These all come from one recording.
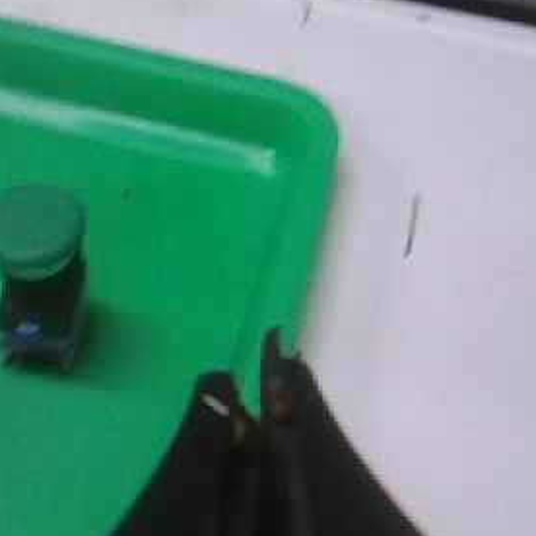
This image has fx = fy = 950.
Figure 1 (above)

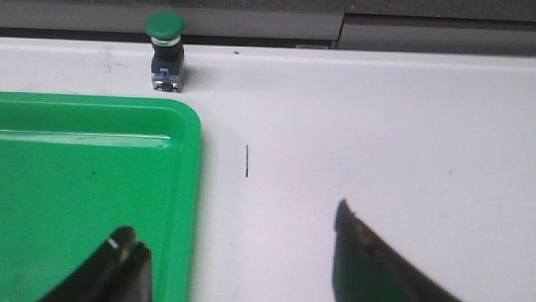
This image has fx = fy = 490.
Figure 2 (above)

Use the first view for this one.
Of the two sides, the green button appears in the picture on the left.
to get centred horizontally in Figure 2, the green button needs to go right.
